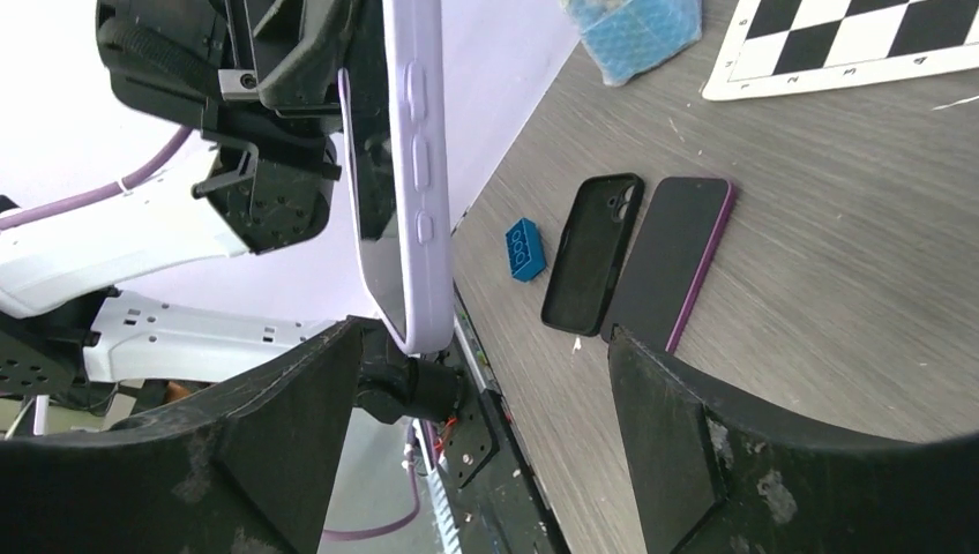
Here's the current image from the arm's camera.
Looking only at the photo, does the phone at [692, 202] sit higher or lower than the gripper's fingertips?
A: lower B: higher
B: higher
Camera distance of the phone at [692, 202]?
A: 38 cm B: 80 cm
A: 38 cm
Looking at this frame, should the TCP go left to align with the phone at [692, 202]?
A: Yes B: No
B: No
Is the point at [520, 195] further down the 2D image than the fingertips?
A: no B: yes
A: no
